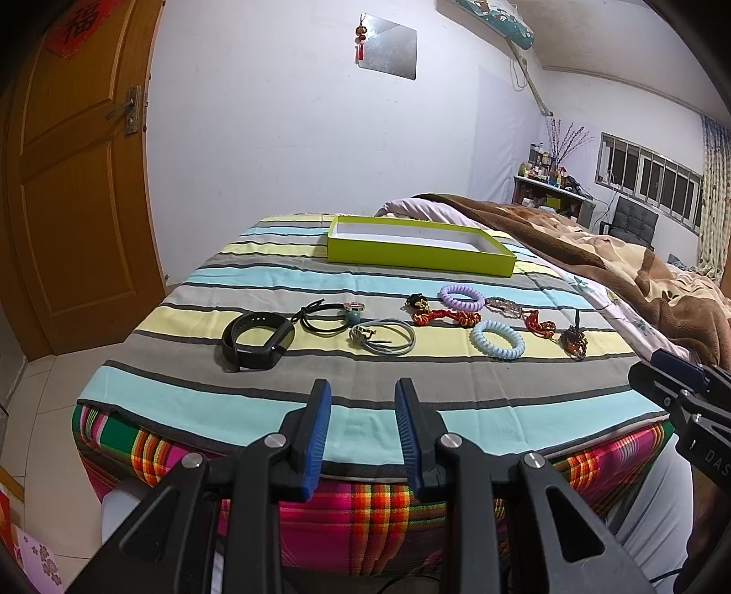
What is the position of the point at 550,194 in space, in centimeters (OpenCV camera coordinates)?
(173.9, -110.2, 198.2)

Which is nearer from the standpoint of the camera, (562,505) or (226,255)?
(562,505)

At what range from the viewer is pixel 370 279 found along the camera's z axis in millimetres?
334

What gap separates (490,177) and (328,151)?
1.411 meters

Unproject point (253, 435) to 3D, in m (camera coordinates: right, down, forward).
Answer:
(-0.063, 0.071, 0.145)

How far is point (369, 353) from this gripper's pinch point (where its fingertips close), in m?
0.093

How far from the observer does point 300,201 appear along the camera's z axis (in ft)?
4.399

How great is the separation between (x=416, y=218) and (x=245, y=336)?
73.1 cm

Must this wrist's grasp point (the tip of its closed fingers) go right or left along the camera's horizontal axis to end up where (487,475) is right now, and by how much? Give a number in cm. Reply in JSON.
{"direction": "right", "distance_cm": 3.4}

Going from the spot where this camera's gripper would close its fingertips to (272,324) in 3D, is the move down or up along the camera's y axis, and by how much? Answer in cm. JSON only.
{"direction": "up", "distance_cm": 2.6}

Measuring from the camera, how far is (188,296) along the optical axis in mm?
277

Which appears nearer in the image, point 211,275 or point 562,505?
point 562,505

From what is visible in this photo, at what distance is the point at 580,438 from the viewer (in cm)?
14.1

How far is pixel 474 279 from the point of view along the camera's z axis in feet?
1.180

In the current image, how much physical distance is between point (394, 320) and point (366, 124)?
56.77 inches

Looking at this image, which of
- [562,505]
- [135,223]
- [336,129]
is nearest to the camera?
[562,505]

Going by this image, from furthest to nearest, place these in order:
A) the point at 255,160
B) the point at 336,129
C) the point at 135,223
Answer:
the point at 336,129
the point at 255,160
the point at 135,223

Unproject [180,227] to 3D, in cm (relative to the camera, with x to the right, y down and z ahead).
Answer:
(-86.6, -41.3, 109.5)

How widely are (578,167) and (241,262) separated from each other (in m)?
2.932

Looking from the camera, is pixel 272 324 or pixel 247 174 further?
pixel 247 174

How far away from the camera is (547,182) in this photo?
197.8cm

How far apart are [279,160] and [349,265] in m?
1.123

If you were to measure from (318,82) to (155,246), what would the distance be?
1074 millimetres

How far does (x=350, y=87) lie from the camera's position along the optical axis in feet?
3.639

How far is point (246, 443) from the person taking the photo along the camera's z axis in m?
0.138

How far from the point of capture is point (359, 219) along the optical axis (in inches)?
19.06

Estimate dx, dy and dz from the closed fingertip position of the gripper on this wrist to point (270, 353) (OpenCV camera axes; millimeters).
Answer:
(-66, -6, 65)
